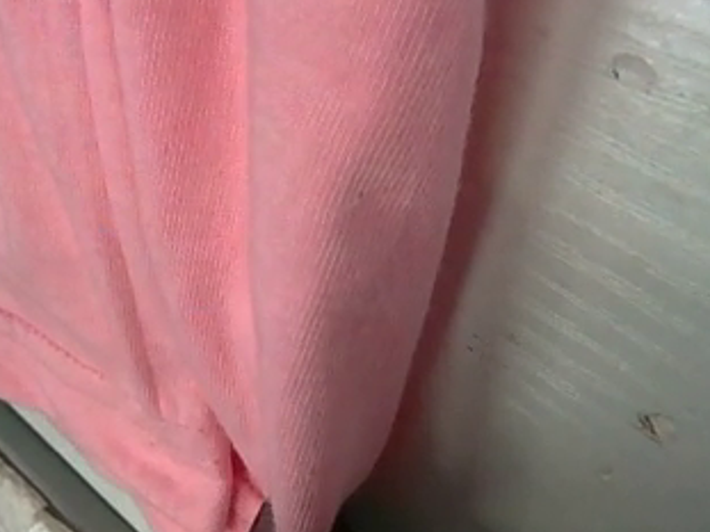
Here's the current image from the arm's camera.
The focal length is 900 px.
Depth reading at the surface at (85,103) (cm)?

13

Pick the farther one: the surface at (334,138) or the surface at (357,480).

surface at (357,480)

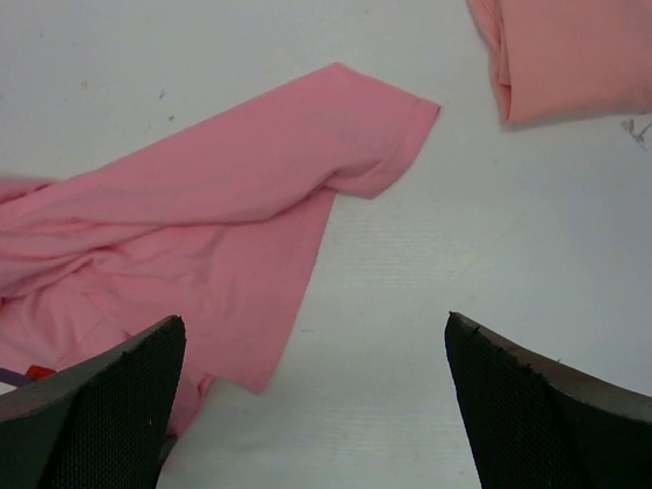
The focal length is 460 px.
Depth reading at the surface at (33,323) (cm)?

45

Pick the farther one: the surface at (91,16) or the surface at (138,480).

surface at (91,16)

